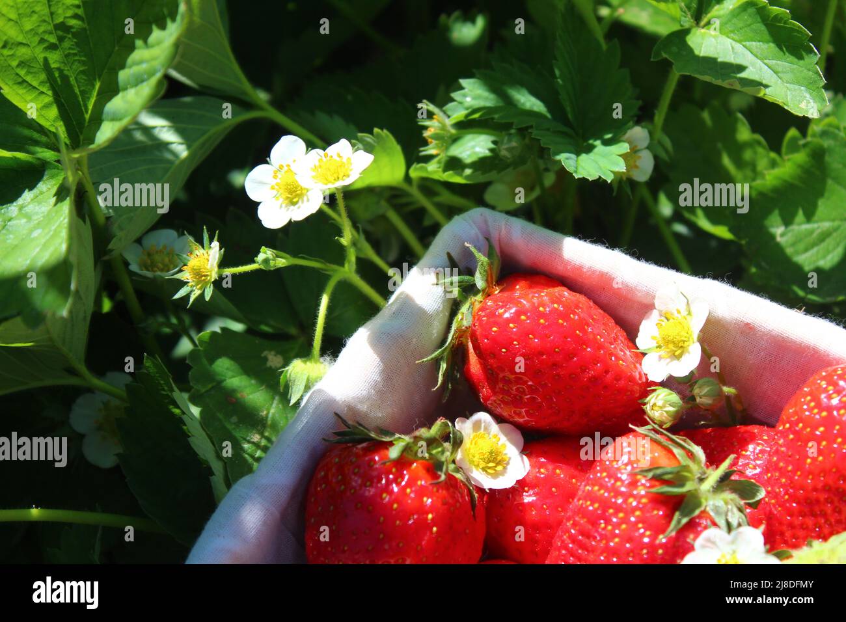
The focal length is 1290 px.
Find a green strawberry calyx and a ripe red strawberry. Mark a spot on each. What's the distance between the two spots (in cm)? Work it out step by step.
Green strawberry calyx: at (416, 447), depth ≈ 26.3 cm
Ripe red strawberry: at (545, 354), depth ≈ 26.9 cm
Difference in the image plane ≈ 3.3 cm
Depth difference = 26.9 - 26.3 = 0.6 cm
Straight-line distance = √(difference in the image plane² + depth difference²) = √(3.3² + 0.6²) = 3.4 cm
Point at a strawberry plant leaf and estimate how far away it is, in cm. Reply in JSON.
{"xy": [163, 460], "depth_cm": 29.6}
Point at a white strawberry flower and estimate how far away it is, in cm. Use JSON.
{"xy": [671, 334], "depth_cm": 27.5}
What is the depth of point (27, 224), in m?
0.271
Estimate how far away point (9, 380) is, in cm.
29.5
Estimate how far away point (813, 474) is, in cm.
26.2
